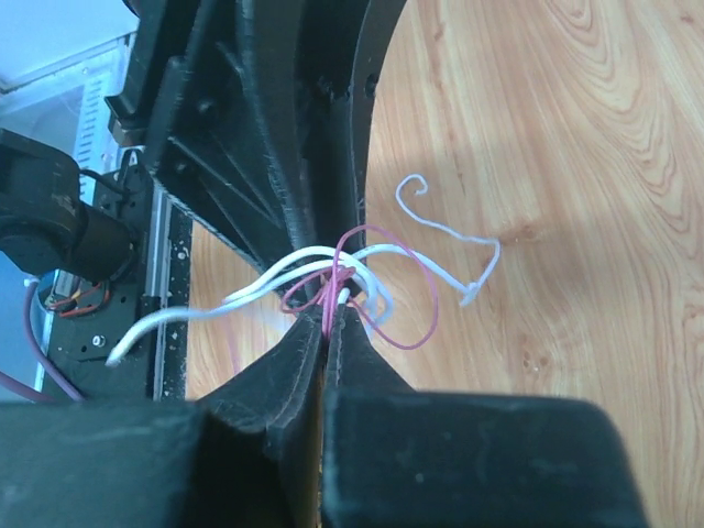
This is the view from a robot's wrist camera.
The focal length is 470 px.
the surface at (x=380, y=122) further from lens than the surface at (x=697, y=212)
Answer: Yep
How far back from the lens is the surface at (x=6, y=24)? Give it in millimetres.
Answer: Roughly 549 mm
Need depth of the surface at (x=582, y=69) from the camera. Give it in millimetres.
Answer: Roughly 371 mm
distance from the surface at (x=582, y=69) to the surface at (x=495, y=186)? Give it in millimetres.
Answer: Roughly 118 mm
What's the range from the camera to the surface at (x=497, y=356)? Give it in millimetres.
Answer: Roughly 321 mm
